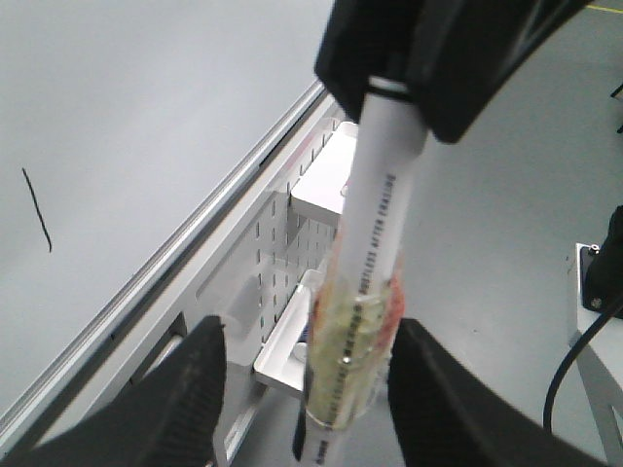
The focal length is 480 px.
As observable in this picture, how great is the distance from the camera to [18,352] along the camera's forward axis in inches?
9.52

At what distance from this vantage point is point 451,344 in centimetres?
133.4

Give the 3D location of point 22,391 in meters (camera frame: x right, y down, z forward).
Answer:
(-0.151, 0.092, 0.253)

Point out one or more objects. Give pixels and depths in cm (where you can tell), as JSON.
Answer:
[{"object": "pen", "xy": [381, 214], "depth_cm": 10.6}, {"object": "black cable", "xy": [561, 372]}, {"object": "stroke", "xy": [37, 208], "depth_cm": 22.8}, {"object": "small white shelf", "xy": [327, 191], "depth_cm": 62.2}]

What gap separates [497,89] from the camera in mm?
94

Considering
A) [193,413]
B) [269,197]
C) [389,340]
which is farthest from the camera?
[269,197]

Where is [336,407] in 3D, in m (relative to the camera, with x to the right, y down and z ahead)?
(0.006, 0.048, 0.120)

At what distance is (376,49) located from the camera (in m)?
0.102

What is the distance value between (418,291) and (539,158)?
943 mm

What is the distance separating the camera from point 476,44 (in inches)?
3.39

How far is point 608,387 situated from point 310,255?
0.480 metres

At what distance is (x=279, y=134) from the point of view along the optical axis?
1.566 ft

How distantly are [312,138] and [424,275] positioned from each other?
100.0 centimetres

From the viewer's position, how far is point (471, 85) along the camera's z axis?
90mm

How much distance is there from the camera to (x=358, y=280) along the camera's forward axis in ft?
0.363

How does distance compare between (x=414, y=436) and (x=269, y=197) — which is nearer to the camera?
(x=414, y=436)

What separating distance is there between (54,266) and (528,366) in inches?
52.23

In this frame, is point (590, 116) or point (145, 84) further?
point (590, 116)
